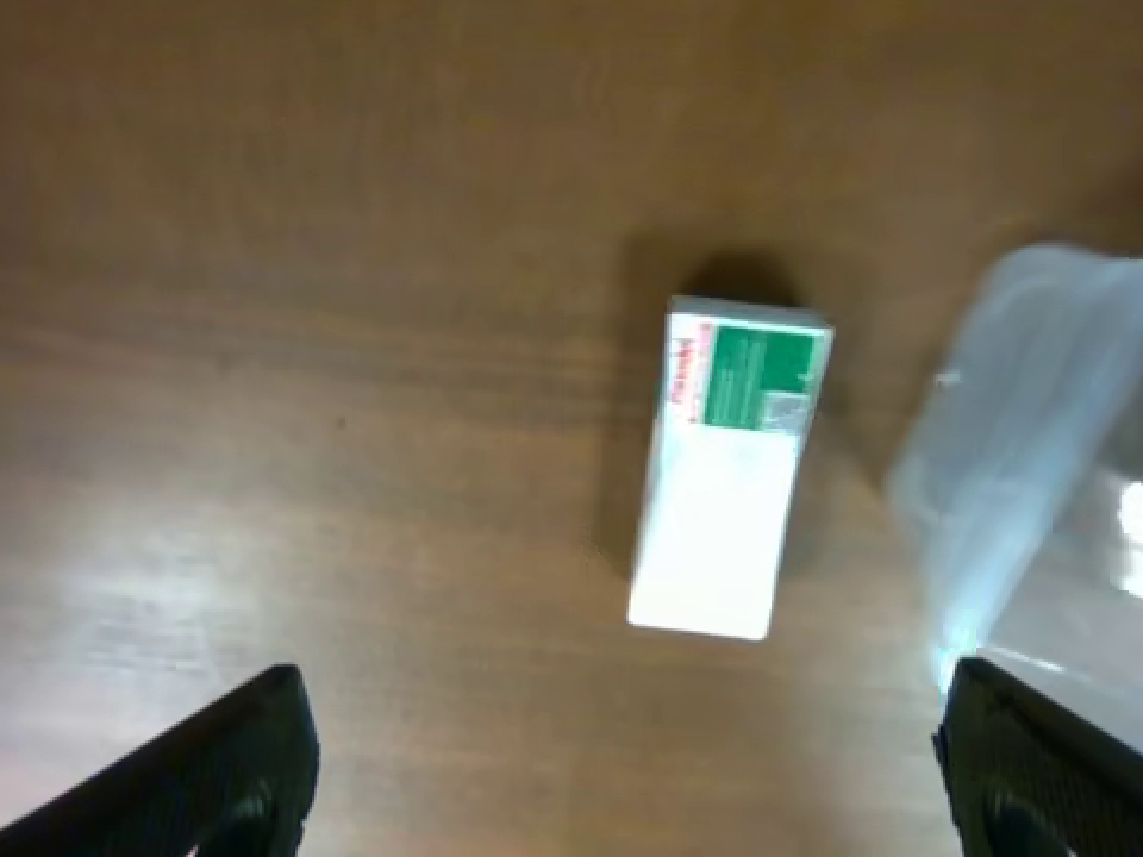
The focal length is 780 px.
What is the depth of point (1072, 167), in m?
0.246
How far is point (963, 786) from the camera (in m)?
0.091
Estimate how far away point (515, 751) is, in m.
0.341
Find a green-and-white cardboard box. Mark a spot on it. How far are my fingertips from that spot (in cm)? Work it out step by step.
Where the fingertips would meet: pixel (630, 704), depth ≈ 9.5 cm
Green-and-white cardboard box: pixel (746, 353), depth ≈ 24.0 cm
Ahead = object depth − fingertip depth = 24.0 − 9.5 = 14.5 cm
Right of the fingertips ≈ 3.5 cm
Down from the fingertips ≈ -5.8 cm
Straight-line distance = √(ahead² + right² + down²) = √(14.5² + 3.5² + (-5.8)²) = 16.0 cm
